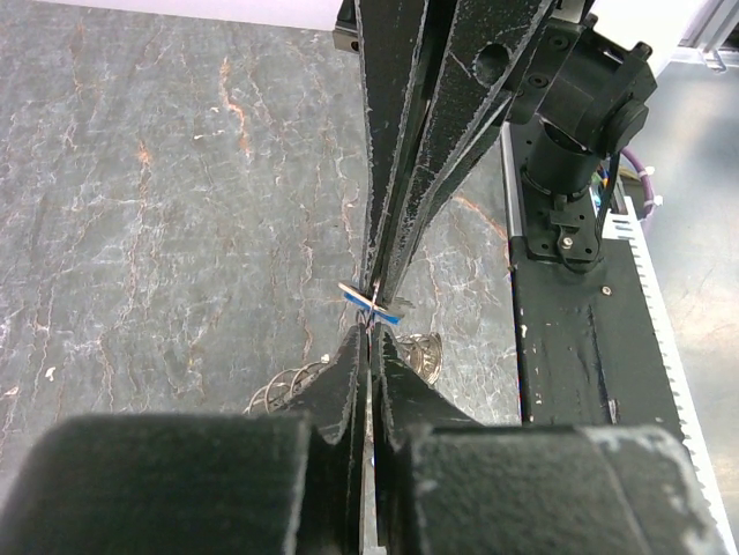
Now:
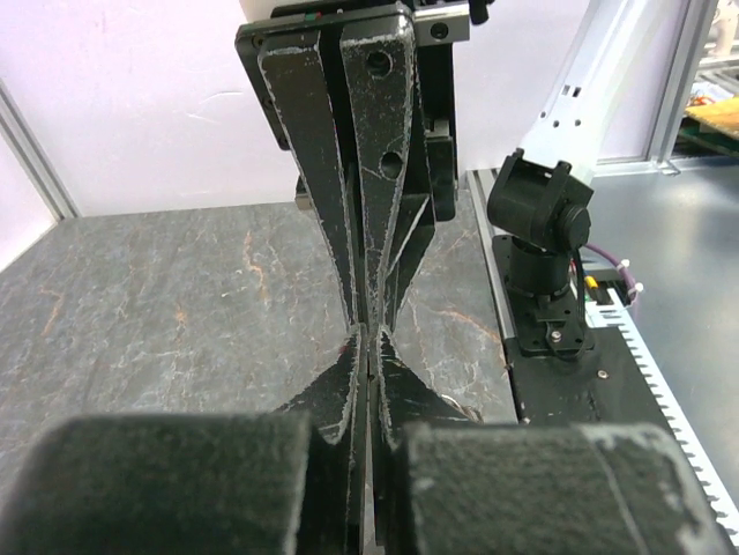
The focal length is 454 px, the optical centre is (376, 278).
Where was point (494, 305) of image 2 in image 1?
[504, 196]
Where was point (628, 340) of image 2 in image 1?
[636, 257]
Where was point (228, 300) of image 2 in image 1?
[202, 144]
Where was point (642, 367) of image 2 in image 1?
[645, 287]
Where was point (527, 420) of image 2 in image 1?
[524, 327]
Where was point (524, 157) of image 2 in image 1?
[594, 28]
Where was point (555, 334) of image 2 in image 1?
[567, 241]
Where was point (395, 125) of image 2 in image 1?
moved
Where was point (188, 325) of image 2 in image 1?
[155, 169]
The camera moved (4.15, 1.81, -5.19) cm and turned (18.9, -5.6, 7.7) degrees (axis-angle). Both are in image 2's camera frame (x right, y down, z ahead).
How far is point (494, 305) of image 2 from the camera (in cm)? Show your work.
Same point in image 1: (504, 196)
Lens distortion: small
Without the rotation = (504, 196) rotated by (-18.9, 5.6, -7.7) degrees = (550, 327)
Shift in x = 550 - 494 = 56 px
Pixels from centre = 550 - 376 = 174 px
Depth = (focal length · move right - pixels from centre · move ahead) / shift = (454 · 4.15 - 174 · (-5.19)) / 56 = (1884.1 - (-903.06)) / 56 = 2787.16 / 56 = 49.8 cm
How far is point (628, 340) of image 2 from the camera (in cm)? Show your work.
Same point in image 1: (636, 257)
Lens distortion: small
Without the rotation = (636, 257) rotated by (-18.9, 5.6, -7.7) degrees = (712, 371)
Shift in x = 712 - 628 = 84 px
Pixels from centre = 712 - 376 = 336 px
Depth = (focal length · move right - pixels from centre · move ahead) / shift = (454 · 4.15 - 336 · (-5.19)) / 84 = (1884.1 - (-1743.84)) / 84 = 3627.94 / 84 = 43.2 cm
